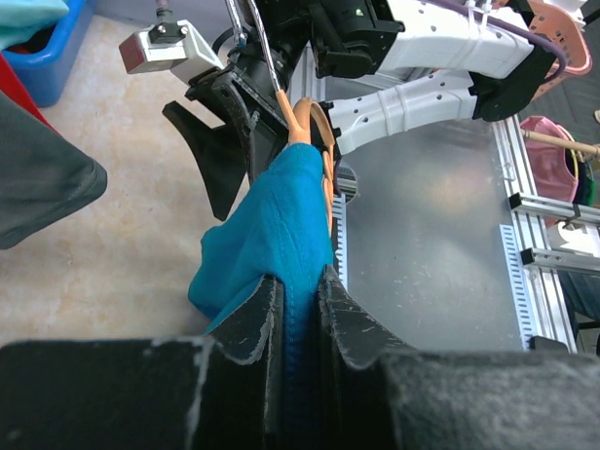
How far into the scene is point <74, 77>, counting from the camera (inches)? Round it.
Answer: 24 inches
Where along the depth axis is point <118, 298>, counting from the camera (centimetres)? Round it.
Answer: 50 centimetres
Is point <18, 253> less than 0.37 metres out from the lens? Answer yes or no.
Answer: no
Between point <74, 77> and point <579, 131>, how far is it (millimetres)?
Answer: 2705 millimetres
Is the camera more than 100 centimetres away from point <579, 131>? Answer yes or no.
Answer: yes
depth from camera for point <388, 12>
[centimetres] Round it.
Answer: 37 centimetres
